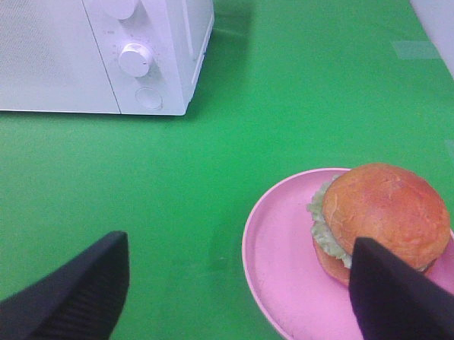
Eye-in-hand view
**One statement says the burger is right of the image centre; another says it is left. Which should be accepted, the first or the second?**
the first

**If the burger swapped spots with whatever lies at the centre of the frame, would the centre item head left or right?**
right

